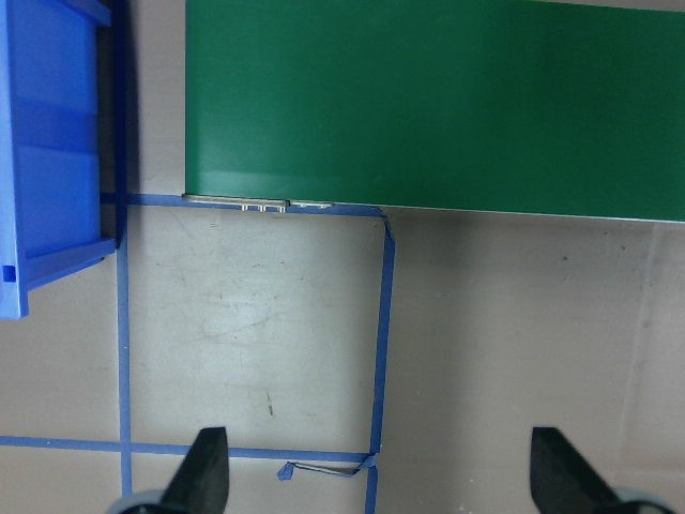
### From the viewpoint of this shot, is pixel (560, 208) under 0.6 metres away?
Yes.

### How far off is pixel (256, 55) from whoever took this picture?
Approx. 35.6 centimetres.

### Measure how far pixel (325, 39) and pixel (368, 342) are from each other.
Approx. 26.2 centimetres.

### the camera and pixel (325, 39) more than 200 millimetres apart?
Yes.

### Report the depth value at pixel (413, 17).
Approx. 35.4 centimetres.

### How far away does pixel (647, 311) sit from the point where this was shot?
Approx. 46.3 centimetres.

